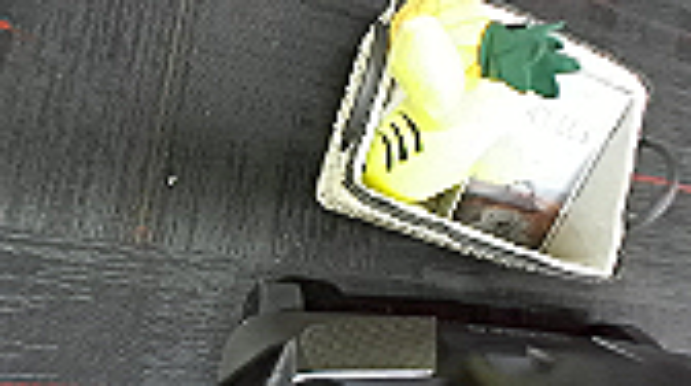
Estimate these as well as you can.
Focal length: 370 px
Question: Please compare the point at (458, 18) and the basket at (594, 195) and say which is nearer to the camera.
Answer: Going with the point at (458, 18).

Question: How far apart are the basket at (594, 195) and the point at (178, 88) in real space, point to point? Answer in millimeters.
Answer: Just about 608 mm.

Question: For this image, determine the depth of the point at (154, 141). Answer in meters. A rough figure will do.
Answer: The depth is 0.50 m.

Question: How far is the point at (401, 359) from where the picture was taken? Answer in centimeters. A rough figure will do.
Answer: It's 31 cm away.

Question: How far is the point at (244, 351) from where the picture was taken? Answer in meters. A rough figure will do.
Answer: Around 0.35 m.

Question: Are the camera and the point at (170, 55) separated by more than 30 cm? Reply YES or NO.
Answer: YES

